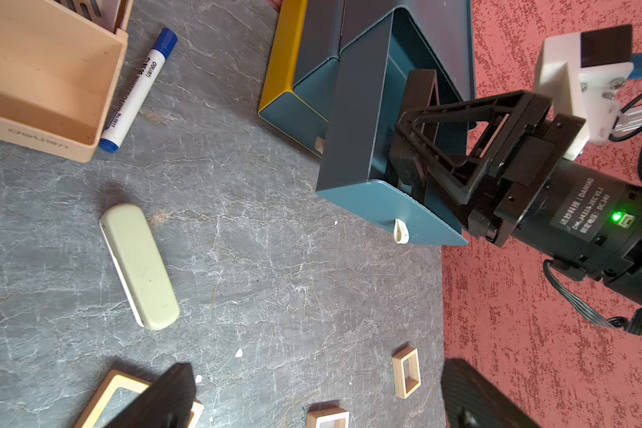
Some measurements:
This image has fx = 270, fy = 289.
Lining the jaws up with the blue-capped marker seen at (118,126) requires a translation of 184 mm left and 46 mm up.
Getting the TCP in line with the blue cap seen at (166,40) takes 162 mm left and 116 mm up.
Only counting the approach direction, the blue-capped marker seen at (118,126) is forward of the fingertip plane by 198 mm.
Along where the gripper points, the separation between its tips and the blue cap seen at (166,40) is 279 mm.
